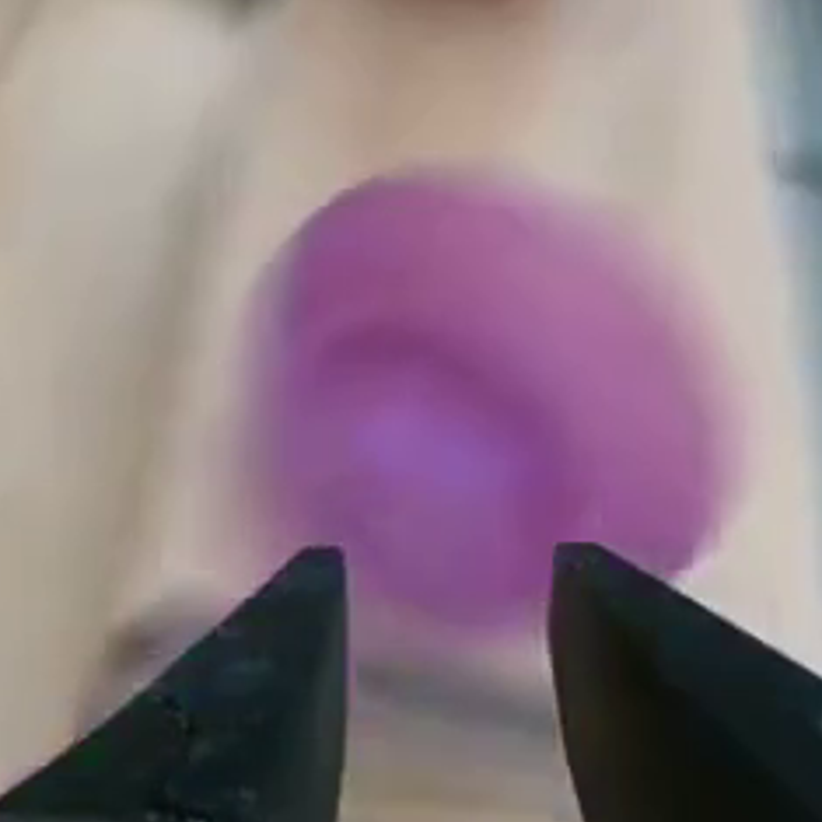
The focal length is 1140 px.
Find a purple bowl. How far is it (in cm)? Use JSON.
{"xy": [487, 442], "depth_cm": 29.5}
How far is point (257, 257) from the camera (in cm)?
31.9
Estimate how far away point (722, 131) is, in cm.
41.1
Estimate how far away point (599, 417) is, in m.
0.295
